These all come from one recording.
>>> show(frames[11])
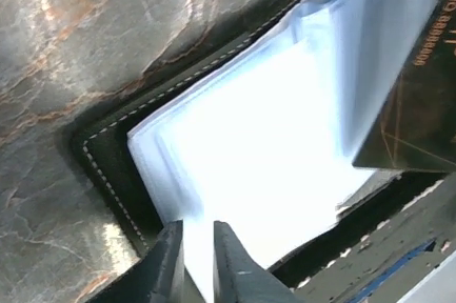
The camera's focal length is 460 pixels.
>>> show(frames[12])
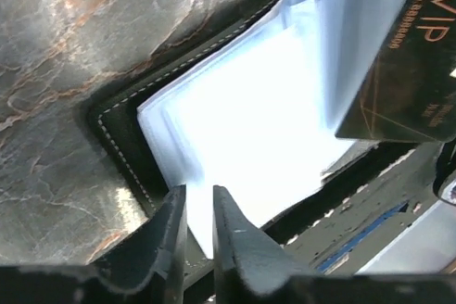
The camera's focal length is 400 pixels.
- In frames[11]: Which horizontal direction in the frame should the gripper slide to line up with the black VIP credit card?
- right
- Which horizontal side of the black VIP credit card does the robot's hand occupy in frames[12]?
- left
